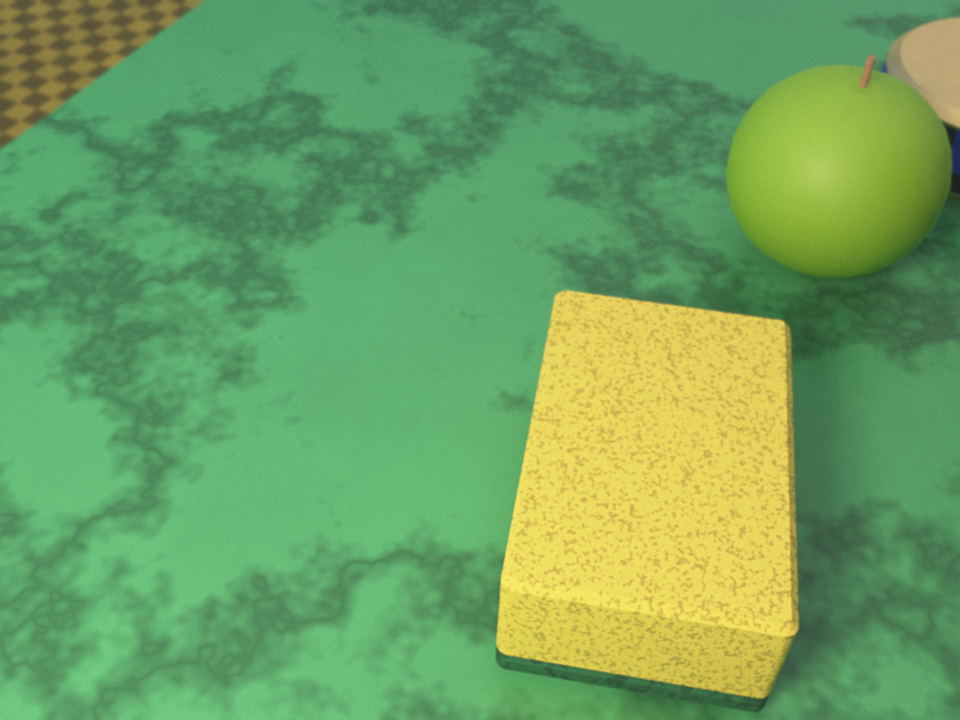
Can the hand, opened 4 centimetres, get around the sponge? Reply YES or NO.
Answer:
NO.
Quick question, how long is the sponge in cm?
Answer:
Roughly 10.7 centimetres at its longest.
